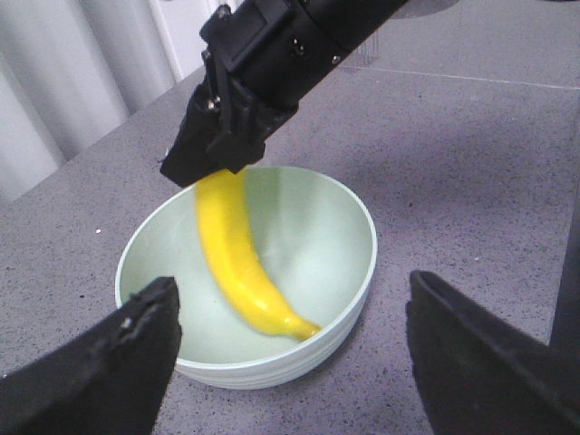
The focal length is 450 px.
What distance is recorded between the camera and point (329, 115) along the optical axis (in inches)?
25.47

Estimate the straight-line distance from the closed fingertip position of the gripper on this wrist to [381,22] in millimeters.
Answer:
180

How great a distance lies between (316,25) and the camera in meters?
0.23

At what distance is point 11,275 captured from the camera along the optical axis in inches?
18.70

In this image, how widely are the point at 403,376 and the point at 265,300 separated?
0.12 m

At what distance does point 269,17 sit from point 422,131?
0.39 meters

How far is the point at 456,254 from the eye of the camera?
0.42 metres

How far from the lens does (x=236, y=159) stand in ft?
0.92

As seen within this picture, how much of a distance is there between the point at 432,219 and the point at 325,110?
0.878 feet

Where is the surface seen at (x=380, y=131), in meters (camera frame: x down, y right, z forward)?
(-0.091, 0.120, 0.599)

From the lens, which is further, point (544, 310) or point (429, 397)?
point (544, 310)

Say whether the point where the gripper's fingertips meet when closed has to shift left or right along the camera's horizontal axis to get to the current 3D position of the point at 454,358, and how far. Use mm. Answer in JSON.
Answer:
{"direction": "right", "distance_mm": 32}

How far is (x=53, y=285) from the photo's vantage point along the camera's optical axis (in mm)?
456

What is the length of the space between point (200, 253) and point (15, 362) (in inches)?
7.23

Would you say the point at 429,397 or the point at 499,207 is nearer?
the point at 429,397

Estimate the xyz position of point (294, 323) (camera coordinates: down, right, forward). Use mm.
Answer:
(94, 3, 341)

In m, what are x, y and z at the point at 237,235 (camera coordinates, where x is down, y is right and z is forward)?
(0.030, -0.044, 0.372)

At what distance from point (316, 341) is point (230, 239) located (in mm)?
127

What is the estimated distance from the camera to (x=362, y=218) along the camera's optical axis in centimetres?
34.7

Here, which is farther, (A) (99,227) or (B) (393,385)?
(A) (99,227)

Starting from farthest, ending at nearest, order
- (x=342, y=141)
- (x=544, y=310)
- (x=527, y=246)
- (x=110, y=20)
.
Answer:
(x=110, y=20) > (x=342, y=141) > (x=527, y=246) > (x=544, y=310)

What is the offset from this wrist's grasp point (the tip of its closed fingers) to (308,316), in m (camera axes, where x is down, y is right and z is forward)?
(0.064, 0.015, 0.256)

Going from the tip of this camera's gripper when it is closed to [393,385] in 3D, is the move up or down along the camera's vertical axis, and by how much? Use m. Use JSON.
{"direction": "down", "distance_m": 0.106}

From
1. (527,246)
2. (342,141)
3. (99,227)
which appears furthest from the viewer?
(342,141)

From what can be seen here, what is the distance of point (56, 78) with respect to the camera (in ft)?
2.09

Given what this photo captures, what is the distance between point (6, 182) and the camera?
0.61m

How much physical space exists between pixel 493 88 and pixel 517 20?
259 mm
